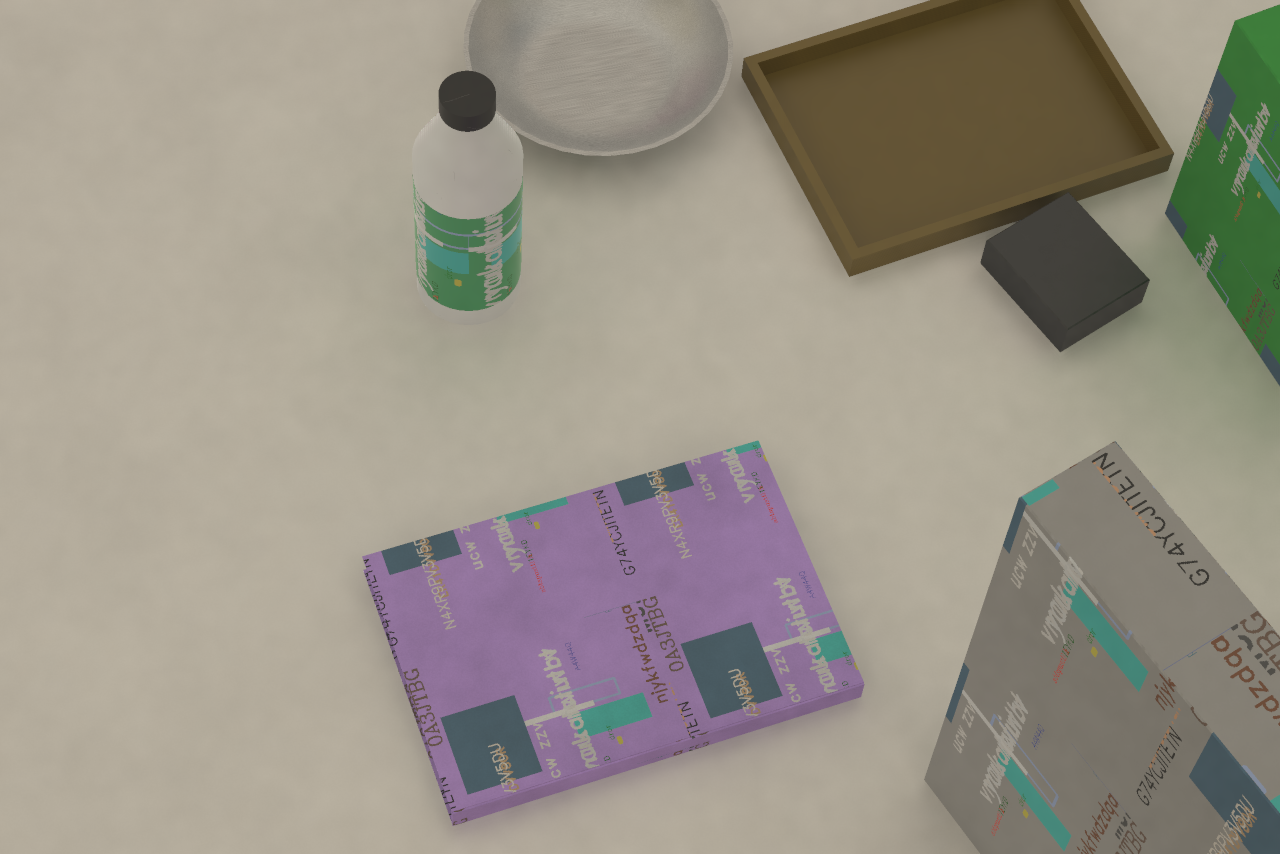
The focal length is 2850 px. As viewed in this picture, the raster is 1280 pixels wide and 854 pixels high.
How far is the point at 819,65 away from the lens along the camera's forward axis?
5.662ft

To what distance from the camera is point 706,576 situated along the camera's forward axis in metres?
1.532

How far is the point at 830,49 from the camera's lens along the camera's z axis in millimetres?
1725

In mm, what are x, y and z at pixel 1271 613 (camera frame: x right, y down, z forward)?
(344, 102, 1555)

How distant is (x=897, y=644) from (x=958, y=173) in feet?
1.026

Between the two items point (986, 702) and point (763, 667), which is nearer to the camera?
point (986, 702)

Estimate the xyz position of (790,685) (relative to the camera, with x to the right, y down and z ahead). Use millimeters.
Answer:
(79, 136, 1501)

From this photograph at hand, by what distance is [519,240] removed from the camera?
158.8cm

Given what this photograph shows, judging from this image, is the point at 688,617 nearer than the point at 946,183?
Yes

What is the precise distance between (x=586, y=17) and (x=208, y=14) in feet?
0.750

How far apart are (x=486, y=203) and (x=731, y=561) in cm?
23.3

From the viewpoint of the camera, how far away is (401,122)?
5.555 feet

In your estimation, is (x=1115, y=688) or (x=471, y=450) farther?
(x=471, y=450)

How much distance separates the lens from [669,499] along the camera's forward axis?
1.554 meters

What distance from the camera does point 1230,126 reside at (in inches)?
61.97

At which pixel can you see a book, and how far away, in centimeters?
[609, 630], 151.3 centimeters

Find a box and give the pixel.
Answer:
[1064,271]

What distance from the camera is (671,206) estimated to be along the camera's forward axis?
1672 millimetres

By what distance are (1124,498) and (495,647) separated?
15.89 inches
